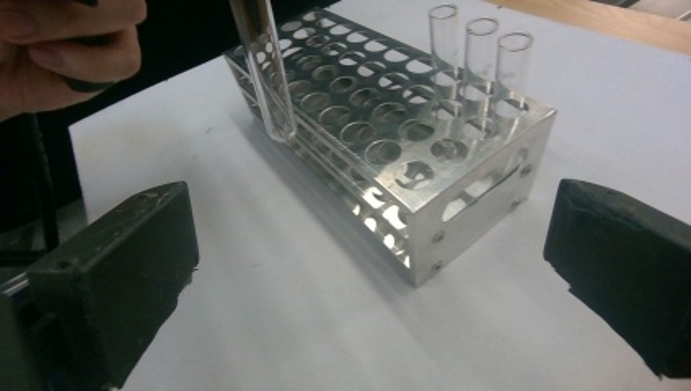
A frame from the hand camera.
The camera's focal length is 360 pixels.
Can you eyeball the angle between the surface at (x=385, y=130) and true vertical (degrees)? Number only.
90
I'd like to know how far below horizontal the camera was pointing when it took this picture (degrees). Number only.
48
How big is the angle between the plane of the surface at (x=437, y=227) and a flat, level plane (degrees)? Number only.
88
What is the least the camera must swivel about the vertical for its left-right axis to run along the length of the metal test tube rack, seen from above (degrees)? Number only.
55
